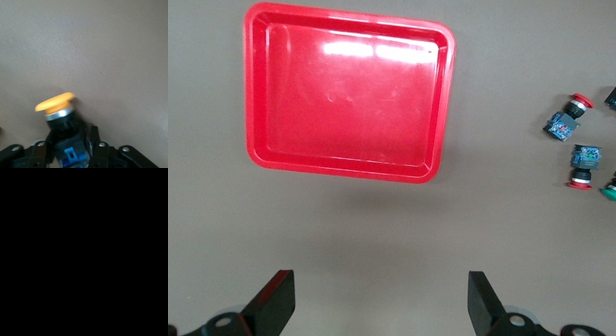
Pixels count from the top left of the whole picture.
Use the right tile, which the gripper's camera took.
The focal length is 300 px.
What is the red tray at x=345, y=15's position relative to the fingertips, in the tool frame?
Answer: 7.4 cm left, 26.7 cm up, 30.7 cm forward.
